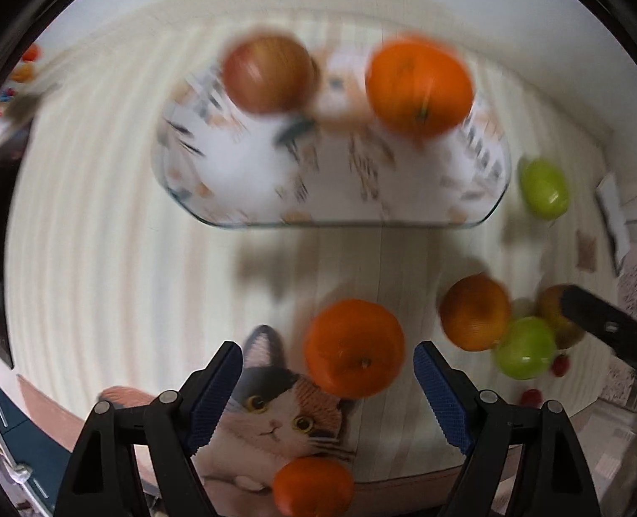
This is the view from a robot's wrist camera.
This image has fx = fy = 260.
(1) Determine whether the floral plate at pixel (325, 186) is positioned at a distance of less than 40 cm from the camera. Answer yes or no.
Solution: Yes
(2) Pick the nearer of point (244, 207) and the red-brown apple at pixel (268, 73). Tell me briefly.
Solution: Looks like the red-brown apple at pixel (268, 73).
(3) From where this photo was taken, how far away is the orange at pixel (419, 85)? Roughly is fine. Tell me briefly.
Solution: I'd say 11 cm.
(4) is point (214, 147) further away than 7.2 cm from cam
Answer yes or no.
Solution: Yes
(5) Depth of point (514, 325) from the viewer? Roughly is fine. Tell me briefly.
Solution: Its depth is about 16 cm.
